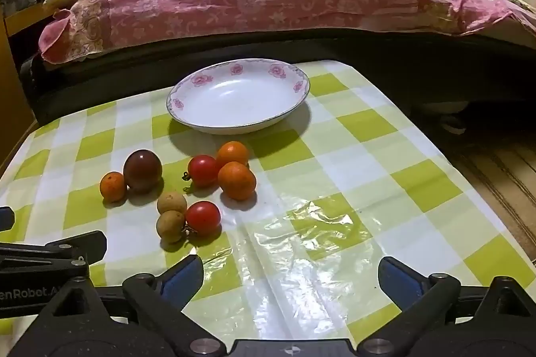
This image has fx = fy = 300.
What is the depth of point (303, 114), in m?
0.359
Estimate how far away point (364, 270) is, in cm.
20.9
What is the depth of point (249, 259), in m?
0.219
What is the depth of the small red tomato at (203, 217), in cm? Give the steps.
Real size ≈ 2.8 cm
Endpoints: (199, 201), (207, 234)
Size in the image = √((207 - 199)² + (234 - 201)²) = 34 px
Depth = focal length × real size / size in the image = 300 × 2.8 / 34 = 24.7 cm
